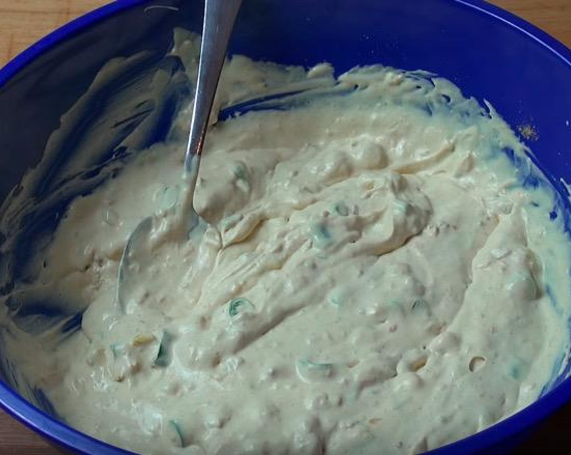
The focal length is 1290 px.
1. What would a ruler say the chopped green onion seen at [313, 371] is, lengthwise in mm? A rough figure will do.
around 14mm
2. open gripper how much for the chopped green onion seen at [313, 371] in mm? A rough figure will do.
around 8mm
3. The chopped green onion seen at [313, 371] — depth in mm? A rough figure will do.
around 493mm
